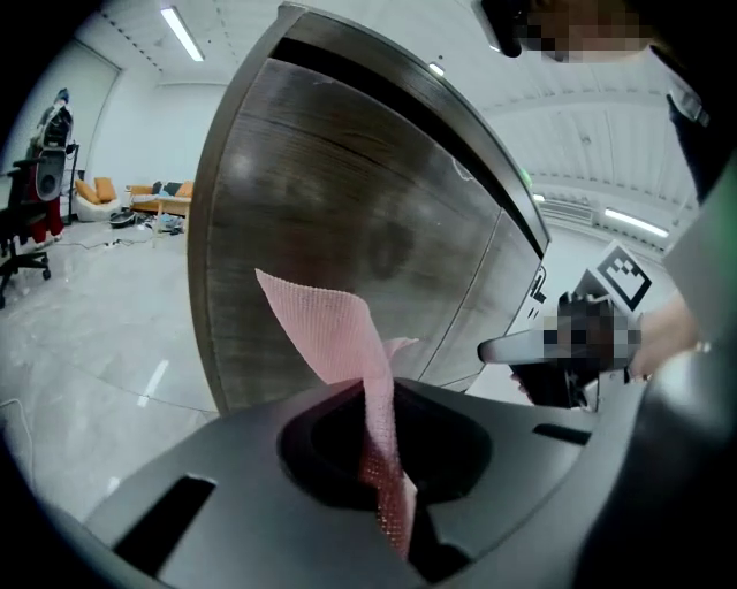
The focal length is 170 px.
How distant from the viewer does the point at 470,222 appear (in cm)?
22.6

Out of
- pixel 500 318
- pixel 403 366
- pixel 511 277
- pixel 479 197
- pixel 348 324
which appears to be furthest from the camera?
pixel 500 318

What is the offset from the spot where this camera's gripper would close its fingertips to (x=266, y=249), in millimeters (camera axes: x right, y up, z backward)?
(-97, 92, -24)

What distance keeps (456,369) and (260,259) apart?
52.6cm

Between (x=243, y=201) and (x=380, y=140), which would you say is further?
(x=380, y=140)

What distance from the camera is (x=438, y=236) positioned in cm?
21.1

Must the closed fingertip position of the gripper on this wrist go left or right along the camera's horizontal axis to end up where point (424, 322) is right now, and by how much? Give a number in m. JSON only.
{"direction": "right", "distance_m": 0.079}

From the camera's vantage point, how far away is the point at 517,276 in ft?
1.247

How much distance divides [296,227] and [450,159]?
19.4 centimetres

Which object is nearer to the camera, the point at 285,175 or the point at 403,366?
the point at 285,175

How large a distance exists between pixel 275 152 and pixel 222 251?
3.56 inches

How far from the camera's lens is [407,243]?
19.5 centimetres

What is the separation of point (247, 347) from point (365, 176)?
0.211m

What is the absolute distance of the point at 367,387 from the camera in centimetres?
8.3

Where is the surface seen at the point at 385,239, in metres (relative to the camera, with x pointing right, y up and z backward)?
(0.015, 0.058, -0.181)

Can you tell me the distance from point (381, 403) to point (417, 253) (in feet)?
0.573

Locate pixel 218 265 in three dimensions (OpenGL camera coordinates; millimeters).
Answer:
(-129, 24, -119)

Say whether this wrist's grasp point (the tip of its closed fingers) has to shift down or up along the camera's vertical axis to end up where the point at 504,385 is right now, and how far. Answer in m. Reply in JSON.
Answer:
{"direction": "down", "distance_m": 0.563}

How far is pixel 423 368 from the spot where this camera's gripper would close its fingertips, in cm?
28.4

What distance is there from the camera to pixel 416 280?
0.746 ft

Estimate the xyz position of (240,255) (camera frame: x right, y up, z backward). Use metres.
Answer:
(-0.110, 0.032, -0.125)

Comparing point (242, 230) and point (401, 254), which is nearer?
point (242, 230)

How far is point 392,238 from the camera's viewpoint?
18.4 cm

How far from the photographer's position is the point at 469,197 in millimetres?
205

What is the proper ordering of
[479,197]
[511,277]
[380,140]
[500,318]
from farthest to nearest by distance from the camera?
[500,318], [511,277], [479,197], [380,140]

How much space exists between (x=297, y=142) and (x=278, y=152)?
0.018 metres

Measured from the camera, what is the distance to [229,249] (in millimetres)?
118
